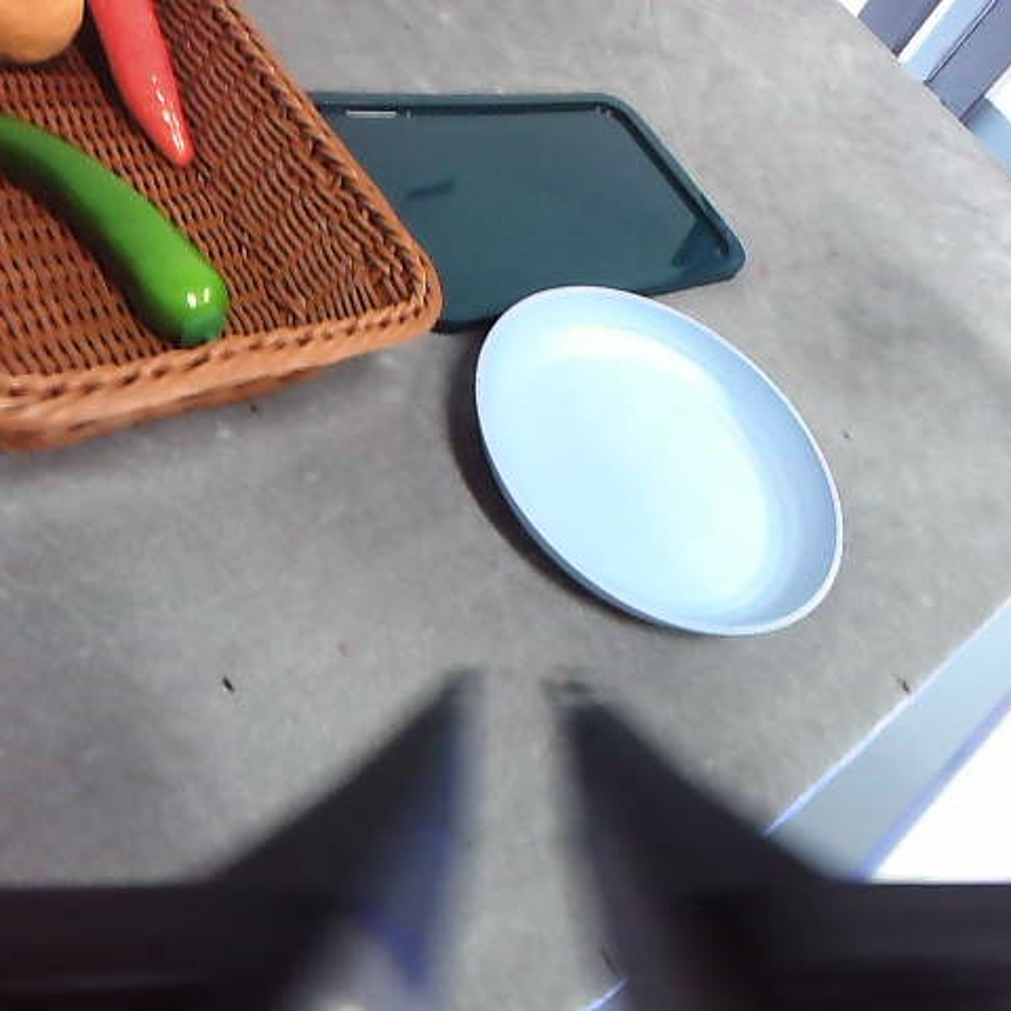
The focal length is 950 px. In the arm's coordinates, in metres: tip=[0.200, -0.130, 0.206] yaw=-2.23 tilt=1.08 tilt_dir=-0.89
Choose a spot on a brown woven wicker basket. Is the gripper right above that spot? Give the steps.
Brown woven wicker basket: at (323, 232)
Going straight down, the gripper lands at: (257, 1003)
Error right in the picture ~ -0.028 m, ignoring height (the point only appears right of the landing spot because of the viewpoint)
Error up in the picture ~ 0.281 m
Picture right, in the arm's axes = (cos(yaw), sin(yaw)) = (cos(-2.23), sin(-2.23)) = (-0.612, -0.790)
Picture up, in the arm's axes = (-sin(yaw), cos(yaw)) = (0.790, -0.612)
Move = error right * picture right + error up * picture up = -0.028 * (-0.612, -0.790) + 0.281 * (0.790, -0.612) = (0.239, -0.150) m
New position = tip + move = (0.200, -0.130) + (0.239, -0.150) = (0.439, -0.280) m
Length of the move = sqrt(0.239**2 + (-0.150)**2) = 0.282 m
Lined up (within 0.02 m)? 0.282 >= 0.02, so no
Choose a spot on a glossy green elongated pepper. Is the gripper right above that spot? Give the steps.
Glossy green elongated pepper: at (60, 190)
Going straight down, the gripper lands at: (257, 1003)
Error right in the picture ~ -0.126 m
Error up in the picture ~ 0.263 m
Picture right, in the arm's axes = (cos(yaw), sin(yaw)) = (cos(-2.23), sin(-2.23)) = (-0.612, -0.790)
Picture up, in the arm's axes = (-sin(yaw), cos(yaw)) = (0.790, -0.612)
Move = error right * picture right + error up * picture up = -0.126 * (-0.612, -0.790) + 0.263 * (0.790, -0.612) = (0.285, -0.061) m
New position = tip + move = (0.200, -0.130) + (0.285, -0.061) = (0.485, -0.191) m
Length of the move = sqrt(0.285**2 + (-0.061)**2) = 0.291 m
Lined up (within 0.02 m)? 0.291 >= 0.02, so no
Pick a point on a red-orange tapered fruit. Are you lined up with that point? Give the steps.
Red-orange tapered fruit: at (144, 74)
Going straight down, the gripper lands at: (257, 1003)
Error right in the picture ~ -0.115 m
Error up in the picture ~ 0.344 m
Picture right, in the arm's axes = (cos(yaw), sin(yaw)) = (cos(-2.23), sin(-2.23)) = (-0.612, -0.790)
Picture up, in the arm's axes = (-sin(yaw), cos(yaw)) = (0.790, -0.612)
Move = error right * picture right + error up * picture up = -0.115 * (-0.612, -0.790) + 0.344 * (0.790, -0.612) = (0.342, -0.120) m
New position = tip + move = (0.200, -0.130) + (0.342, -0.120) = (0.542, -0.250) m
Length of the move = sqrt(0.342**2 + (-0.120)**2) = 0.362 m
Lined up (within 0.02 m)? 0.362 >= 0.02, so no
